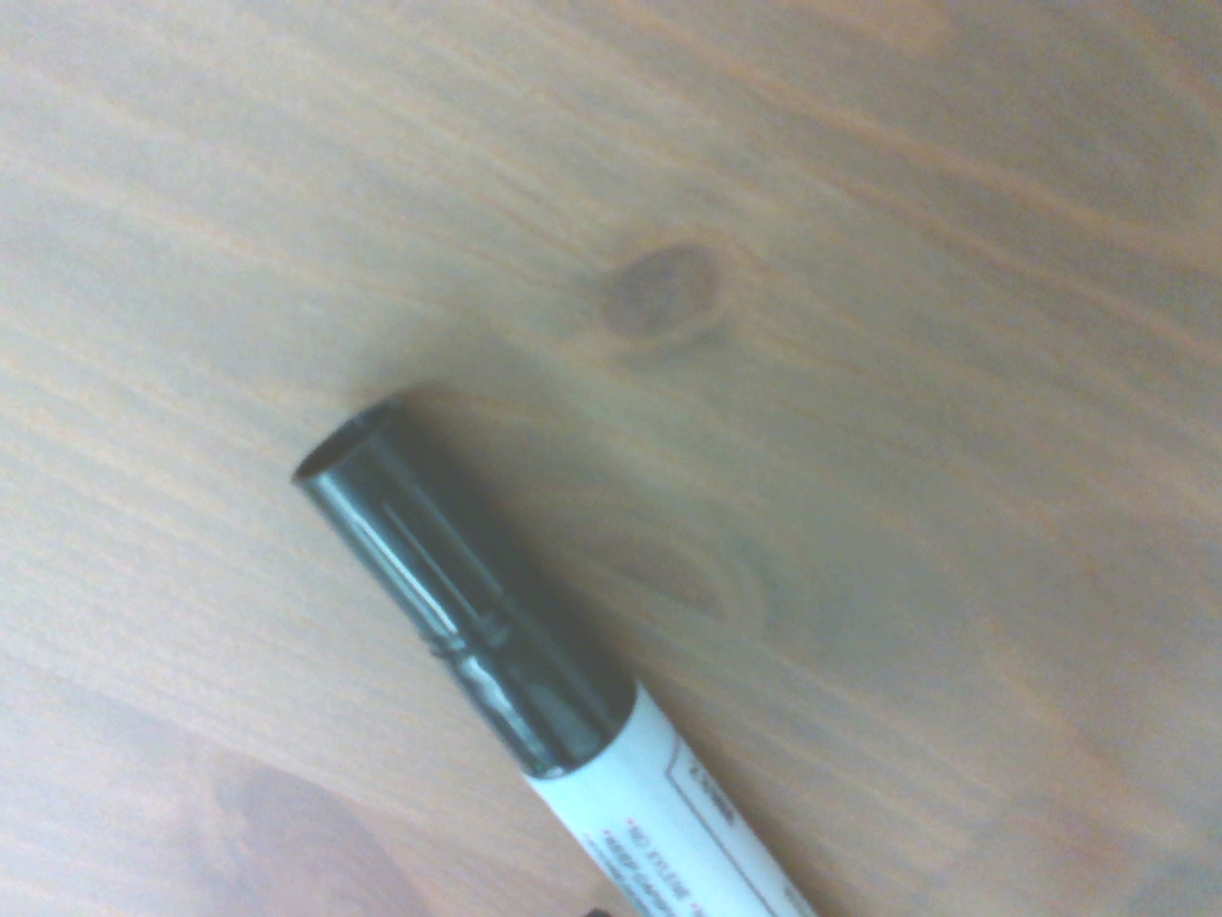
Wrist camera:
Q: Please estimate the real-world length of the black cap, taking its longest visible dimension. Report lengths in m. Digits only.
A: 0.041
Q: how far apart the black cap seen at column 405, row 507 and the marker seen at column 592, row 744
Report lengths in m. Digits only.
A: 0.031
Q: The marker — depth? Report lengths in m. Digits only.
A: 0.115
Q: How wide must the gripper open to fit around the black cap? Report lengths in m. Digits only.
A: 0.012
Q: In this picture, how far from the camera is the black cap? Report lengths in m. Digits only.
A: 0.106
